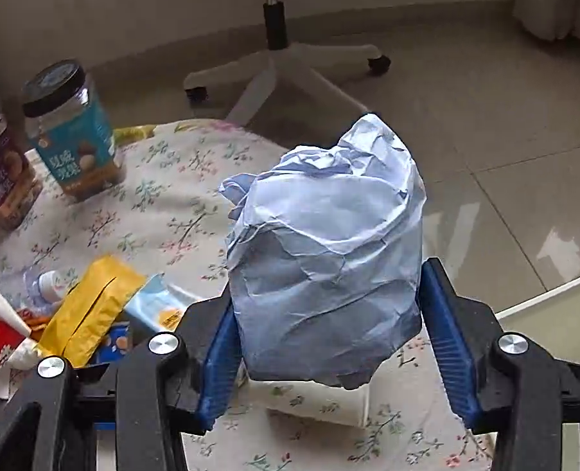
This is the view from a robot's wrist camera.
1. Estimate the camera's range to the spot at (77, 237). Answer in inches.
About 17.0 in.
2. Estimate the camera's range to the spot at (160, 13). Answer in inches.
About 43.3 in.
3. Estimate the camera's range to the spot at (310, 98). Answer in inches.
About 38.6 in.
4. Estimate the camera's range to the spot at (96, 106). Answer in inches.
About 16.6 in.
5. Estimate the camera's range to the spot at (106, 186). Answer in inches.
About 18.7 in.
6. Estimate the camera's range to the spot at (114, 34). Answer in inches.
About 43.9 in.
